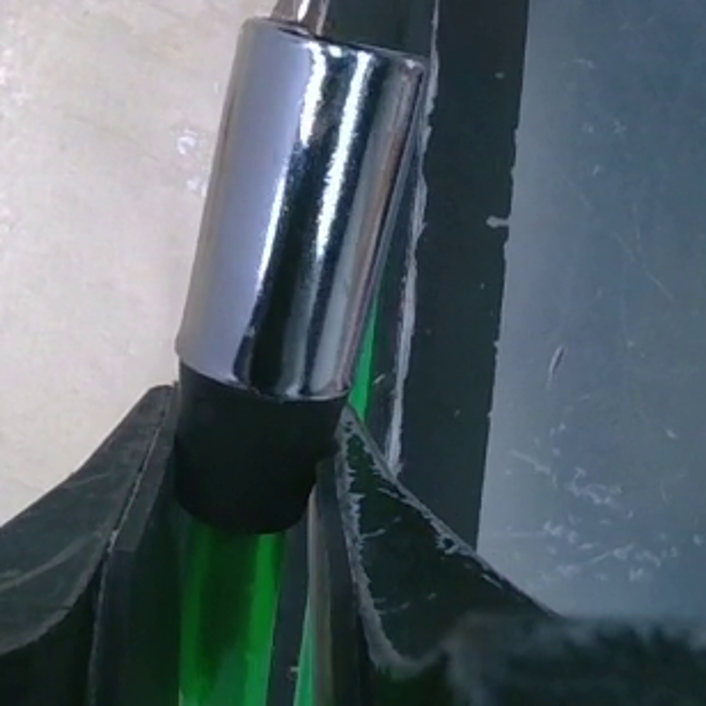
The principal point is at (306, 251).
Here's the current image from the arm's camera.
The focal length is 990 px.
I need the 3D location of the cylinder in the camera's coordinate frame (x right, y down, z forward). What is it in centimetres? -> (0.2, -1.6, 10.6)
